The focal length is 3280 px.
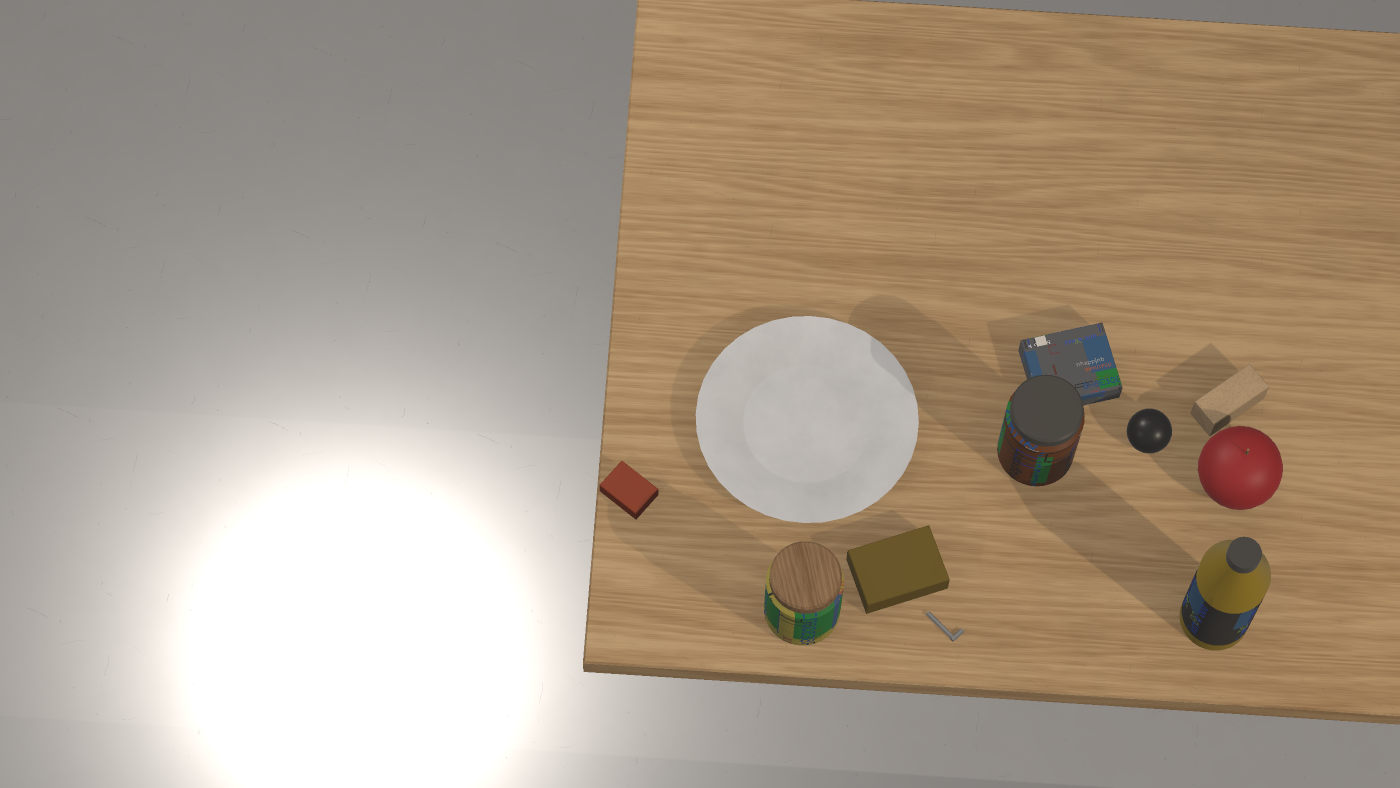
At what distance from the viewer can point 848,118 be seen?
325.8cm

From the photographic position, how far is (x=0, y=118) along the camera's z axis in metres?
4.111

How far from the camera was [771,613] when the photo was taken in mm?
3008

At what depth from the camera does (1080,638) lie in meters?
3.054

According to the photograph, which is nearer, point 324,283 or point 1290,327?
point 1290,327

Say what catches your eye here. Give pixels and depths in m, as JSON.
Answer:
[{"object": "box", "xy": [1075, 361], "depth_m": 3.131}, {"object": "plate", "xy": [807, 419], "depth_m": 3.131}]

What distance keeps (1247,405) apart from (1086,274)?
0.205m

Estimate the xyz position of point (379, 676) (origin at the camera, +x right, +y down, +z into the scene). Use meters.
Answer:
(-0.374, 0.330, 3.838)

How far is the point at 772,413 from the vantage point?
313.3cm

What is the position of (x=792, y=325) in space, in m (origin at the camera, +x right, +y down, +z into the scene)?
(0.089, -0.066, 3.155)

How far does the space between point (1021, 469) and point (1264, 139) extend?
0.449 m

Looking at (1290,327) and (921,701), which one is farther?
(921,701)

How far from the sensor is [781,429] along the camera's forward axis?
3127 mm

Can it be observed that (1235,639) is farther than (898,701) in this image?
No

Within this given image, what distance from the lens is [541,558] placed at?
3.895 metres

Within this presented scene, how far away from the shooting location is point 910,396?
3127 millimetres

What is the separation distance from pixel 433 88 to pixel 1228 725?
1.261 m

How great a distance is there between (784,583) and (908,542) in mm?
156
